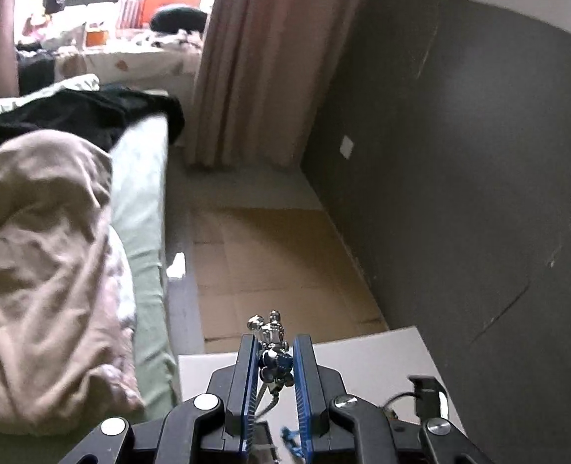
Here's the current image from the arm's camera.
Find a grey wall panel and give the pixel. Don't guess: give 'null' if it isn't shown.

(494, 178)

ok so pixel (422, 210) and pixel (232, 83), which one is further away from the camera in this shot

Looks like pixel (232, 83).

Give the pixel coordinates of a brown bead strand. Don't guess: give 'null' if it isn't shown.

null

